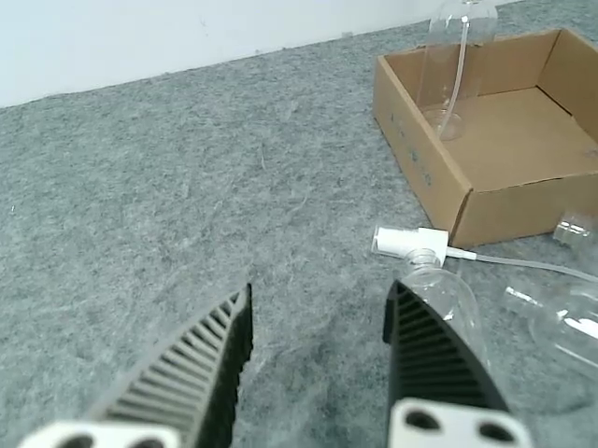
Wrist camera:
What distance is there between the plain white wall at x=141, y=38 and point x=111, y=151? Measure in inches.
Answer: 6 in
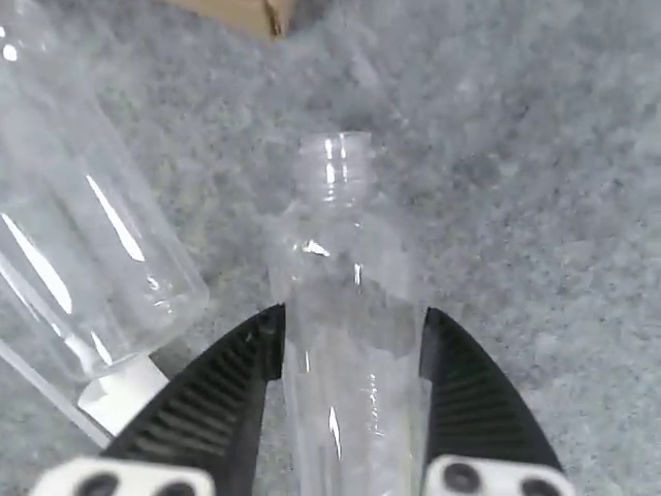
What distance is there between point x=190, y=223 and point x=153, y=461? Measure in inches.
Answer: 3 in
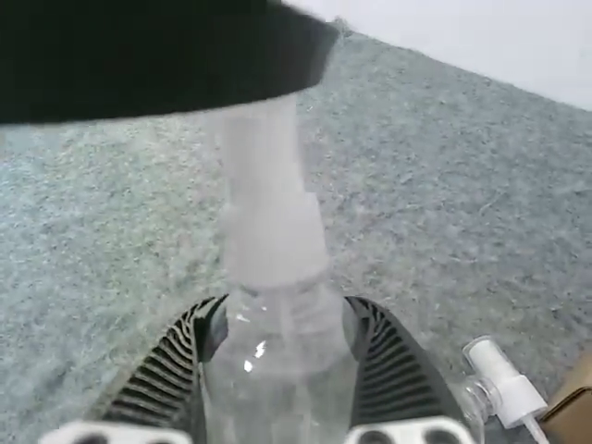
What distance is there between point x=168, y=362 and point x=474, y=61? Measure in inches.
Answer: 17 in
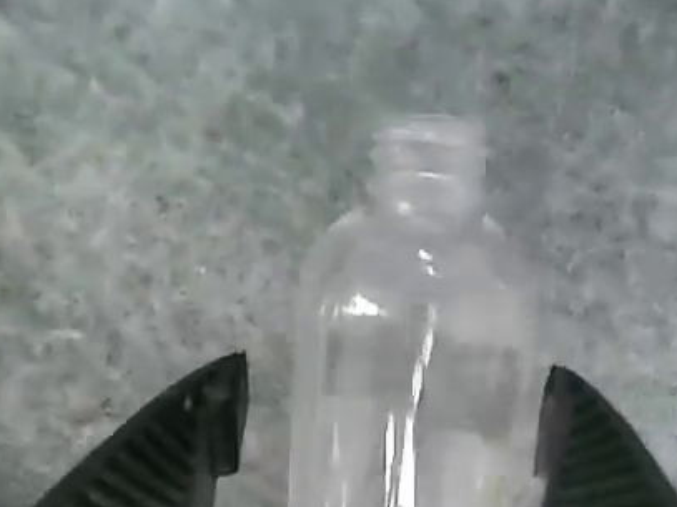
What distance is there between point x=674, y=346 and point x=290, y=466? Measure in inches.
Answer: 3 in
